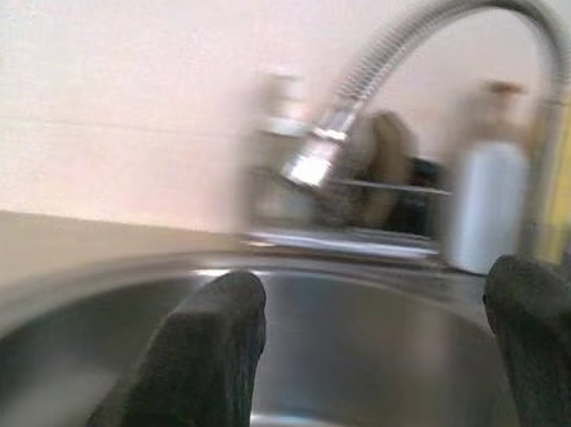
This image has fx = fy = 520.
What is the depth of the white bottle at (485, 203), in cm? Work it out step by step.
True size: about 18.9 cm
Opposite edges: (477, 272), (501, 82)
Apparent size = sqrt((501 - 477)^2 + (272 - 82)^2) = 192 px
Depth = focal length * true size / apparent size = 520 * 18.9 / 192 = 51.2 cm
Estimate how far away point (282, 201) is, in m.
0.553
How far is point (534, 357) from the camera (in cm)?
7.9
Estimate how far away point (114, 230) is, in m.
0.582
